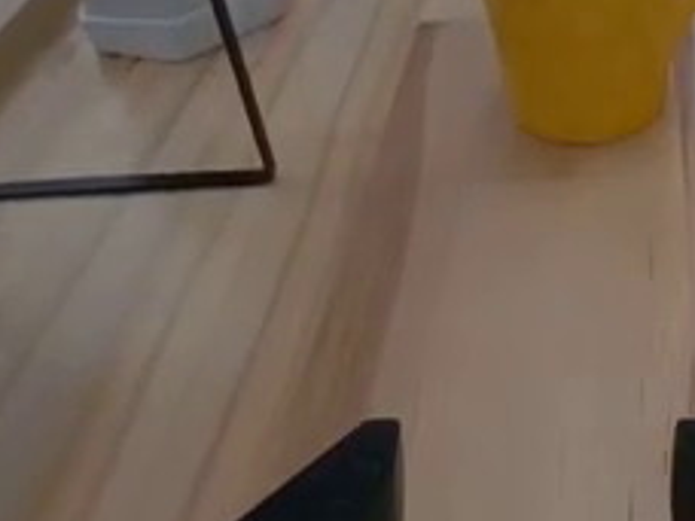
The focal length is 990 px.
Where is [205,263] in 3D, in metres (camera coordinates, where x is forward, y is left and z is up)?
(0.429, 0.058, -0.002)

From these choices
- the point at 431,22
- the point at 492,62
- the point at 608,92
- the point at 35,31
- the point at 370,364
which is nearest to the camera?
the point at 35,31

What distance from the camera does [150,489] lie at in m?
0.34

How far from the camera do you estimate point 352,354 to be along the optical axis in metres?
0.37

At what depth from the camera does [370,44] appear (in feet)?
1.80

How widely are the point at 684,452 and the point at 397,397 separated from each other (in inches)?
9.81

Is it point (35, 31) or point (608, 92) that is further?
point (608, 92)

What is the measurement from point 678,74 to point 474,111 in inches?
3.90

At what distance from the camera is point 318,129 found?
490mm

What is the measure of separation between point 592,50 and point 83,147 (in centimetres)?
26.7

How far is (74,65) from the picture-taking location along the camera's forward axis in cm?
60.3

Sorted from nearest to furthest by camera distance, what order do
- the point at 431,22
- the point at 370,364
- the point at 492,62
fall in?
the point at 370,364 < the point at 492,62 < the point at 431,22

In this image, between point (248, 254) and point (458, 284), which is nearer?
point (458, 284)

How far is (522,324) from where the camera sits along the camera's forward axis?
357 mm

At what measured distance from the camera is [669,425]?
30.8cm

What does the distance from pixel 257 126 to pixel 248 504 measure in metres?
0.18

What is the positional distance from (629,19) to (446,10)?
7.20 inches

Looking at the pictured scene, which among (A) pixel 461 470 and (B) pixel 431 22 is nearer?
(A) pixel 461 470

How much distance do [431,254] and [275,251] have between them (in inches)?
2.69

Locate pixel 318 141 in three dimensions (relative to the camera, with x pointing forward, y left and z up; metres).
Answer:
(0.483, 0.012, 0.057)

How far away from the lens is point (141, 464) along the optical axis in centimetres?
34.9

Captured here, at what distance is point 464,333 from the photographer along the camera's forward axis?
361 mm

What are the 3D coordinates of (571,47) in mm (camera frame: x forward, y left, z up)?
(397, -92, 87)
